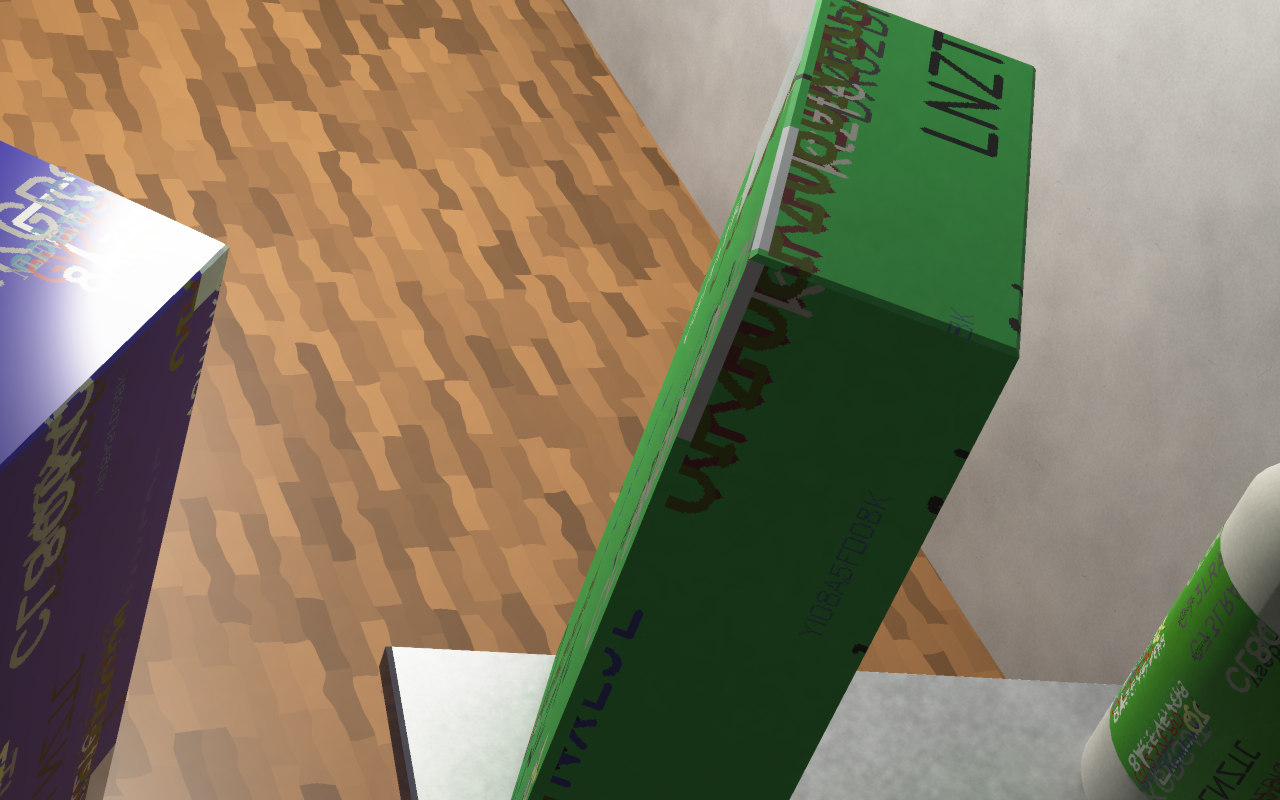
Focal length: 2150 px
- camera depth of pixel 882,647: 737mm
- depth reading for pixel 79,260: 438mm
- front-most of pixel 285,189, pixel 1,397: pixel 1,397
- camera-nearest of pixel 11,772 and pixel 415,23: pixel 11,772
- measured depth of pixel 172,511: 684mm
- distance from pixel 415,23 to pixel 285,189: 162mm
